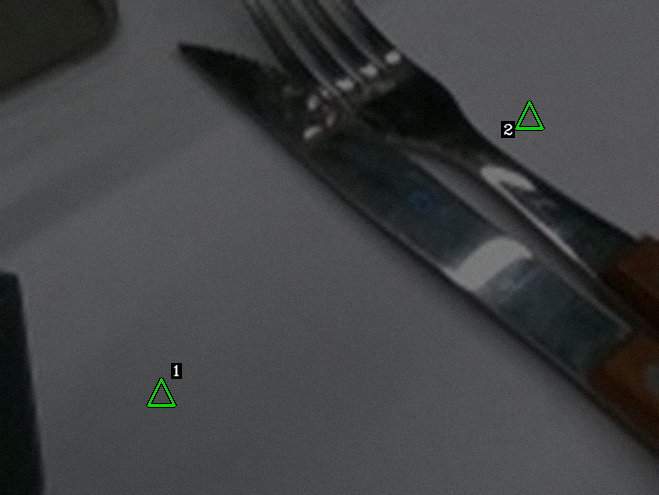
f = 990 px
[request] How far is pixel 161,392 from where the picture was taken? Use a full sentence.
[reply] Along the camera's viewing axis, pixel 161,392 is 16.1 cm out.
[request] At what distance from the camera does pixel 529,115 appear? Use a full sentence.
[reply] In camera coordinates, pixel 529,115 has a depth of 20.2 cm.
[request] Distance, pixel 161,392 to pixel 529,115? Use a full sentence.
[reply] Pixel 529,115 lies at a distance from pixel 161,392 of about 9.4 cm.
